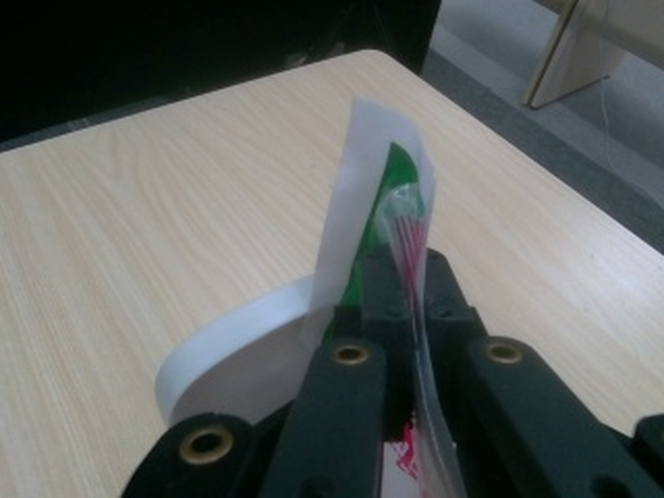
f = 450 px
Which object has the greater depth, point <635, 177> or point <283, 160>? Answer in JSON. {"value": "point <635, 177>"}
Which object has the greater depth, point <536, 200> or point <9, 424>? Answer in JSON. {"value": "point <536, 200>"}
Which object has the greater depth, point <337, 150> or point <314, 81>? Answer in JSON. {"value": "point <314, 81>"}
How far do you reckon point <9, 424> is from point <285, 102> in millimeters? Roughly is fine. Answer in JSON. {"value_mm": 368}
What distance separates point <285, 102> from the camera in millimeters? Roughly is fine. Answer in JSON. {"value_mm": 491}
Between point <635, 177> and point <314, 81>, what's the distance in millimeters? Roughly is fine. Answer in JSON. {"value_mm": 1511}
